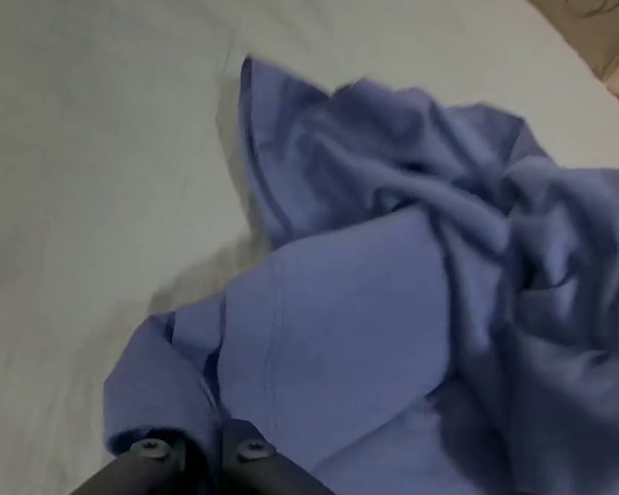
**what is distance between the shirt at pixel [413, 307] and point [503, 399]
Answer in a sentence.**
The straight-line distance between the shirt at pixel [413, 307] and point [503, 399] is 6.0cm.

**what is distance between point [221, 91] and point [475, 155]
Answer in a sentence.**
The straight-line distance between point [221, 91] and point [475, 155] is 13.8cm.

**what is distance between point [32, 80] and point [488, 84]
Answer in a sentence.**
The straight-line distance between point [32, 80] and point [488, 84] is 35.3cm.

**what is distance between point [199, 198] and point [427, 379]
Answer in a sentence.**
The straight-line distance between point [199, 198] and point [427, 379] is 12.2cm.

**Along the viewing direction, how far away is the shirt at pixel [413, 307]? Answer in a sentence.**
From where the picture was taken, the shirt at pixel [413, 307] is about 16.4cm away.

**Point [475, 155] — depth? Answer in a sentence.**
Point [475, 155] appears at a camera distance of 20.5cm.

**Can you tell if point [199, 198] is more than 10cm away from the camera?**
Yes

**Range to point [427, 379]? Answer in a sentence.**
The distance from the camera to point [427, 379] comes out to 16.1cm.

